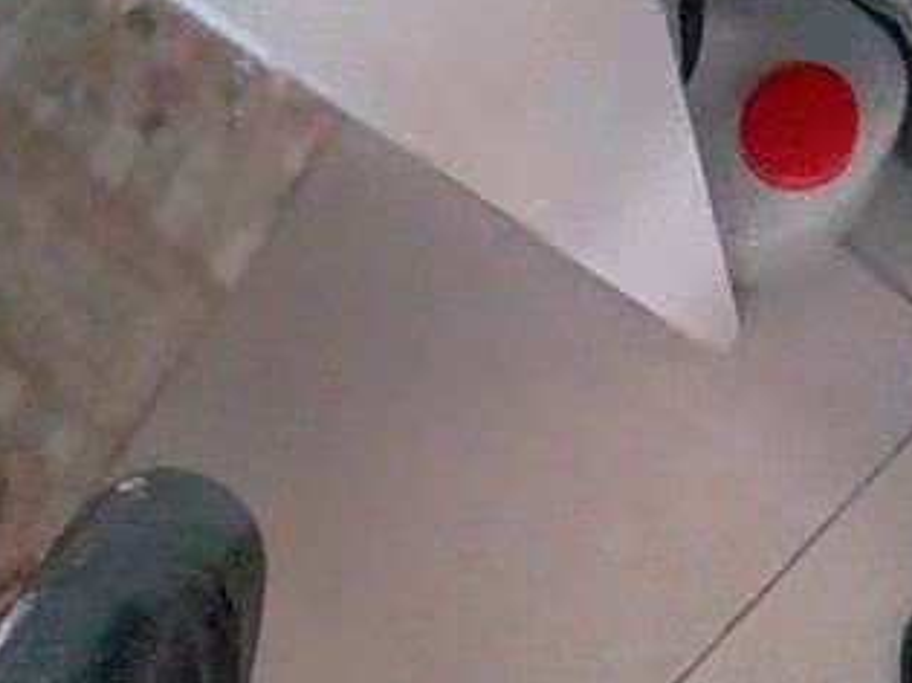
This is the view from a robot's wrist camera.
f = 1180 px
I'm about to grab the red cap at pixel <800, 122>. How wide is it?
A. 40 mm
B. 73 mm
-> A
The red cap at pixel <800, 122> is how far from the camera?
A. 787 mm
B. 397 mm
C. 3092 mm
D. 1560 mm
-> B
